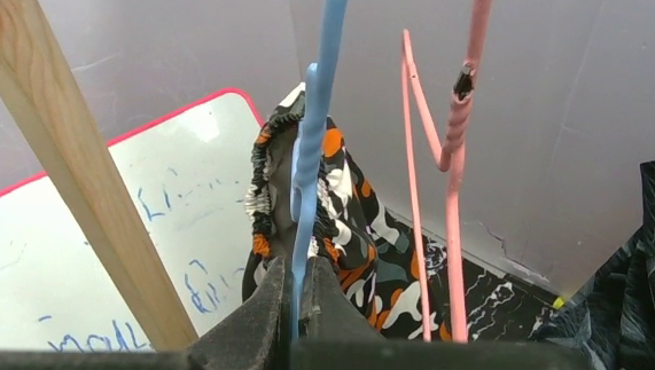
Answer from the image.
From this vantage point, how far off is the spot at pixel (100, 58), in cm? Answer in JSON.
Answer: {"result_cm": 57.6}
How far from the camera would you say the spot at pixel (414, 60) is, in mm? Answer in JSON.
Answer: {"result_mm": 637}
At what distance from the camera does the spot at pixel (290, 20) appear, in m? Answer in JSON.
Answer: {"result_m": 0.752}
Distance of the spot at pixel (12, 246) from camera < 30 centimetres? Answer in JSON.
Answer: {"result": false}
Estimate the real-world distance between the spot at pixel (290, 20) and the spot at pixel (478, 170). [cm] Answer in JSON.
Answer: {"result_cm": 35.3}
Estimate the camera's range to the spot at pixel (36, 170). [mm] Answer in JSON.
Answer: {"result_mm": 566}
